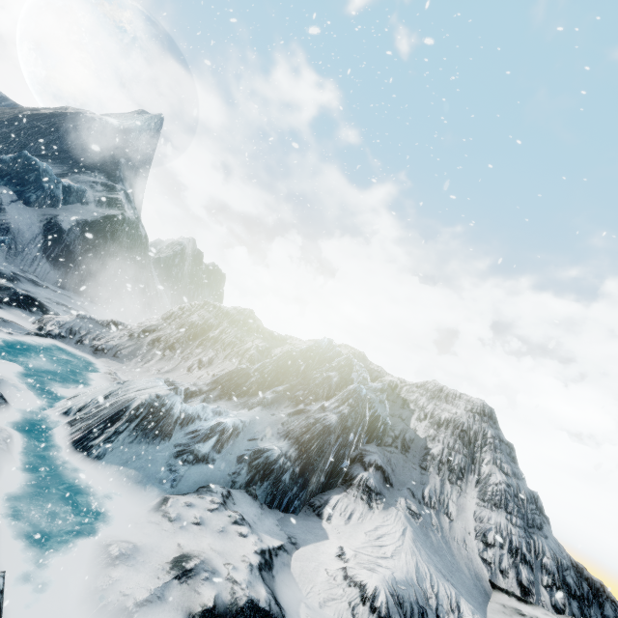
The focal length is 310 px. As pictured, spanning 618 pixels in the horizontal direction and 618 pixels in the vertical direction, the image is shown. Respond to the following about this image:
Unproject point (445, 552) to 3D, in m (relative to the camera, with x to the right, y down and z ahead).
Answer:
(3.46, 6.17, 7.82)

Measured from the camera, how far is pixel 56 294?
2377cm

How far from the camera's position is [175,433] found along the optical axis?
7.31 meters

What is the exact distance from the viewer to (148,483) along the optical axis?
5.87 m

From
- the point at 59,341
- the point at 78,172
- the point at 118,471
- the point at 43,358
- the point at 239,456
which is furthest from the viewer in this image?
the point at 78,172

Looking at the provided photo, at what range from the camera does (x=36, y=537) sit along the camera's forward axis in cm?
407

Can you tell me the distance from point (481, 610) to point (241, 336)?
1325 cm

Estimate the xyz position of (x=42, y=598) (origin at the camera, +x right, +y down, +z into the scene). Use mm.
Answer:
(-2926, 3170, 3387)

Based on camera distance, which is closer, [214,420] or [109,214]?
[214,420]

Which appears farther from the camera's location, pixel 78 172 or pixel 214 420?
pixel 78 172

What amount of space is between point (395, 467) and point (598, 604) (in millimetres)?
6077

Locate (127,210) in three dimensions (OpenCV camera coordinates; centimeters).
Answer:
(-2360, -1278, 4028)

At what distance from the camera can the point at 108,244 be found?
1300 inches

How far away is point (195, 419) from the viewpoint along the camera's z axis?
7.99m

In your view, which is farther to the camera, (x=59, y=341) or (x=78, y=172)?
(x=78, y=172)

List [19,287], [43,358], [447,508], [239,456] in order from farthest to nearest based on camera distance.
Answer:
[19,287], [43,358], [447,508], [239,456]

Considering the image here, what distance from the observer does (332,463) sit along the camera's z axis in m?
9.02

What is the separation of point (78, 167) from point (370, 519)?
178 ft

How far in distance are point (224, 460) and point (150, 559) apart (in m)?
3.31

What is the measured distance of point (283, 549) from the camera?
5.85 m

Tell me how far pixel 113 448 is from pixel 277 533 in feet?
12.2

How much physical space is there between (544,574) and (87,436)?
11555 mm

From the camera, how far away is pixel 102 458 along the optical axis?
5.88 meters
